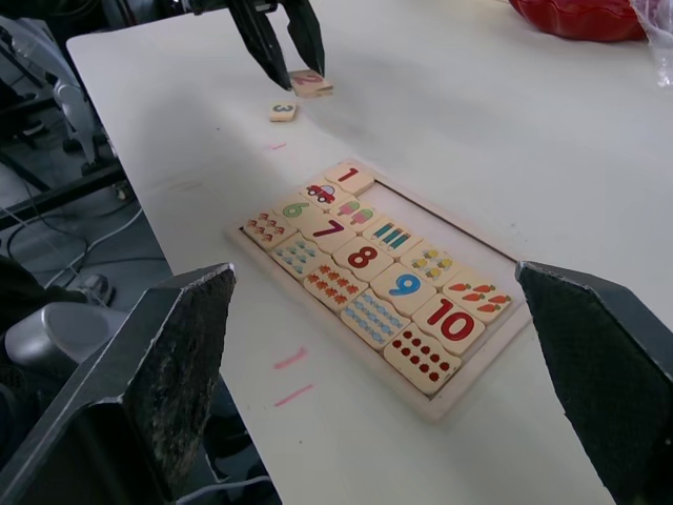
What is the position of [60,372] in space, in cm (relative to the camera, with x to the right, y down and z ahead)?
(-26.1, 11.3, 37.9)

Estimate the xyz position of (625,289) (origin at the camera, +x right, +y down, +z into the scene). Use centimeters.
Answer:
(5.3, 0.7, 7.5)

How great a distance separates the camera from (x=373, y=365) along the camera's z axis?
23.0 centimetres

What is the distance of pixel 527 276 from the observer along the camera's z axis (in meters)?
0.100

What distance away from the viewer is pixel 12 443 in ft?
0.911

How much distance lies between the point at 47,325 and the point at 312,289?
294 mm

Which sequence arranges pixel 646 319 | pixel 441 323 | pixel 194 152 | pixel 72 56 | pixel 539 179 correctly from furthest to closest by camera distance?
pixel 72 56, pixel 194 152, pixel 539 179, pixel 441 323, pixel 646 319

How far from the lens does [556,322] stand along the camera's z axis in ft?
0.282

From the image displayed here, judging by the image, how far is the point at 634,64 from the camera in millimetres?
445

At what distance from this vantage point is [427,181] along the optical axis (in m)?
0.338

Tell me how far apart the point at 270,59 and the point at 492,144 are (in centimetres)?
20.9

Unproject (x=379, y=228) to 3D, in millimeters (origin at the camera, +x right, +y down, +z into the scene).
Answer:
(30, -17, 299)

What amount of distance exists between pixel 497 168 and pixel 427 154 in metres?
0.061

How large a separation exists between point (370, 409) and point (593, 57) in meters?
0.484

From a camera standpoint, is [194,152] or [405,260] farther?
[194,152]

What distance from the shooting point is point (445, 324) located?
24.2 centimetres

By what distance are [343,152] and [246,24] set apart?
0.135 meters

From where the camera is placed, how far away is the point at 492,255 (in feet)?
0.908

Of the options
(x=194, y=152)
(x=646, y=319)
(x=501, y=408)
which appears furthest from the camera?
(x=194, y=152)

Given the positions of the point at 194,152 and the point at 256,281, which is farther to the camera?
the point at 194,152

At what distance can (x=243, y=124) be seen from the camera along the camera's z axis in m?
0.427

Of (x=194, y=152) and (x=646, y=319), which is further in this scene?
(x=194, y=152)

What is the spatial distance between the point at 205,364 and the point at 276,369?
158mm
